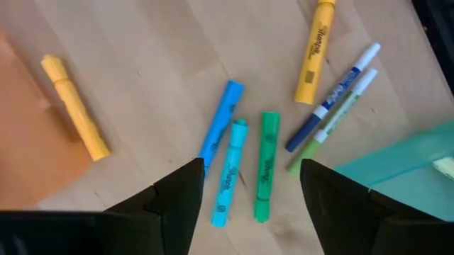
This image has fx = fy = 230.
Query: Relative to the gripper's current aim, how far over and up or down is the yellow highlighter? (Unit: meters)
Result: 0.071 meters right, 0.051 meters up.
Query: How much space is there between your fingertips and the light-blue marker at (230, 173)? (Unit: meters)
Result: Approx. 0.134 meters.
Query: Report fingertip-to-darker blue marker at (219, 127) range. (Unit: meters)
Result: Approx. 0.129 meters.
Query: Along the gripper's pointing direction, how far is the fingertip plane from the yellow highlighter? (Unit: meters)
Result: Approx. 0.135 meters.
Query: Robot, is the green marker at (267, 168) under 0.06 meters from your finger tips? Write 1 for yes and 0 for no.
Result: 0
